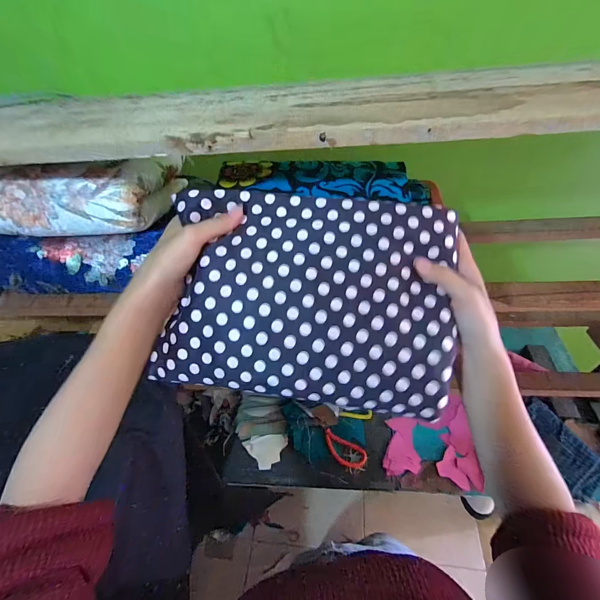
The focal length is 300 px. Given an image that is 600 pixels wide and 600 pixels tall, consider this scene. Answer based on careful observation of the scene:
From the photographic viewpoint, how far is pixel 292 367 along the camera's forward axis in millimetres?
262

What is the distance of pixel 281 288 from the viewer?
0.265 m

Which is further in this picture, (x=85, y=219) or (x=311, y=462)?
(x=311, y=462)

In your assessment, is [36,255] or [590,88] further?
[36,255]

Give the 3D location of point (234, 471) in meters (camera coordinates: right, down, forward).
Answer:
(-0.149, 0.390, 0.711)

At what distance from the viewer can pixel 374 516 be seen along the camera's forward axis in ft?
3.581

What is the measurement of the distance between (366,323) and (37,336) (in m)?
0.802

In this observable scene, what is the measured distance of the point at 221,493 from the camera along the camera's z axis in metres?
1.129

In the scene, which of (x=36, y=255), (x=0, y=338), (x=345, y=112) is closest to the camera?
(x=345, y=112)

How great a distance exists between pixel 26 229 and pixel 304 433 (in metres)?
0.640

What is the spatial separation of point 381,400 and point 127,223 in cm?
35.8

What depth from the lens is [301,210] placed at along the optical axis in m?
0.281

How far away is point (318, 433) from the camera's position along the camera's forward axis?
72.7 cm

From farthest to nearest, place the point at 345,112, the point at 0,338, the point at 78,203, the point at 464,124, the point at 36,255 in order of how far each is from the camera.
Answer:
the point at 0,338
the point at 36,255
the point at 78,203
the point at 345,112
the point at 464,124

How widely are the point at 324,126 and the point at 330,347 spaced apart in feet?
0.640

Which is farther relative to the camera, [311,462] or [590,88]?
[311,462]

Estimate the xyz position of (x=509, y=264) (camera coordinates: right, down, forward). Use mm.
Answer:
(503, -85, 698)

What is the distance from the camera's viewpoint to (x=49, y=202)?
360 mm

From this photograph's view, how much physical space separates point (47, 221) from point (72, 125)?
0.422 feet

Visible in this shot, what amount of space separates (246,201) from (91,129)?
0.174 metres

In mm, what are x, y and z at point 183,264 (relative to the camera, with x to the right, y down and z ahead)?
(-104, -32, 274)

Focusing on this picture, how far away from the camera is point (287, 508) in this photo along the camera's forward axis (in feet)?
3.664

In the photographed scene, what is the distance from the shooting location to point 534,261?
66.9 centimetres
